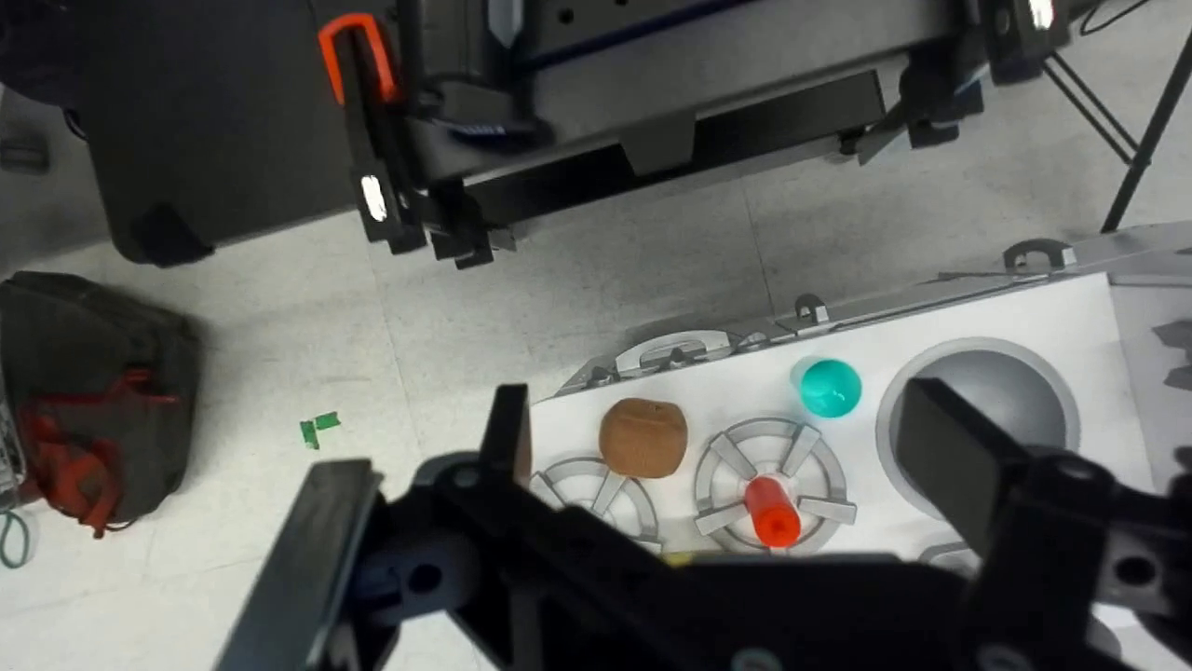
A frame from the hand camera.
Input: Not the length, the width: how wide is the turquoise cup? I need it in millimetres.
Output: 50 mm
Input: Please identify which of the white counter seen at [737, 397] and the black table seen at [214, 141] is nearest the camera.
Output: the black table
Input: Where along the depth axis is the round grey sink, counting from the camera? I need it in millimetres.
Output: 603 mm
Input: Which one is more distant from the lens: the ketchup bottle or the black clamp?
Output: the ketchup bottle
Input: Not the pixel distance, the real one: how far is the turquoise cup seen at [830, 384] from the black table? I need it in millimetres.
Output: 452 mm
